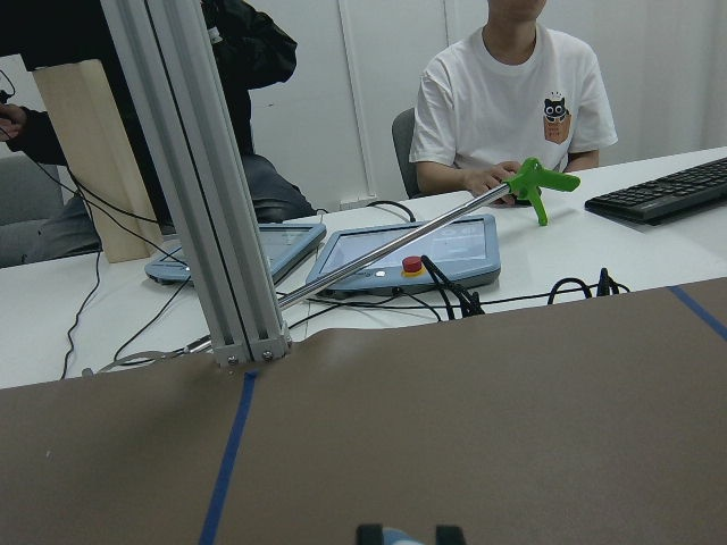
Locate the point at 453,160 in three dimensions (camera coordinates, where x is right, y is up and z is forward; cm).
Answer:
(23.2, 28.3, 134.8)

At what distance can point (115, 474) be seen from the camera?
0.40 metres

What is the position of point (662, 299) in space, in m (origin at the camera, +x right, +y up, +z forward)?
(0.278, -0.026, 0.487)

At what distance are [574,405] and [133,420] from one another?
0.36 metres

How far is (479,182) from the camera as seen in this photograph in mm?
1104

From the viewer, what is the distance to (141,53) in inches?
14.95

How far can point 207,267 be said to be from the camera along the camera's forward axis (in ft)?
1.49

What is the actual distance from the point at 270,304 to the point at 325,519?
19.9 cm

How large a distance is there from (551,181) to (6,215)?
6.652 ft

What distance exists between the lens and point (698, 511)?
29.2 cm

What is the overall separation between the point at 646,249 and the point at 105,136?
0.99 metres

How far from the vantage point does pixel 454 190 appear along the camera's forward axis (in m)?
1.29

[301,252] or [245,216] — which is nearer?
[245,216]

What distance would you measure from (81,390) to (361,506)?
32.8 cm

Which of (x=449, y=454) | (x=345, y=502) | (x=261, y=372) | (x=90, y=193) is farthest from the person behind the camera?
(x=90, y=193)

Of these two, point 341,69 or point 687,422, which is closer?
point 687,422

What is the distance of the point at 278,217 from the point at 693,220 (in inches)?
32.73

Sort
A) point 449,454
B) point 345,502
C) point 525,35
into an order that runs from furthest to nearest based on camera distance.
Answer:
point 525,35 → point 449,454 → point 345,502

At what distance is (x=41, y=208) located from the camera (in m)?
2.01

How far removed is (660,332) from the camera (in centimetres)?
44.3

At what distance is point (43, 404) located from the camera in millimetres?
496

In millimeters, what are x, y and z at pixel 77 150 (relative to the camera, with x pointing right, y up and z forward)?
(-561, 237, 1027)
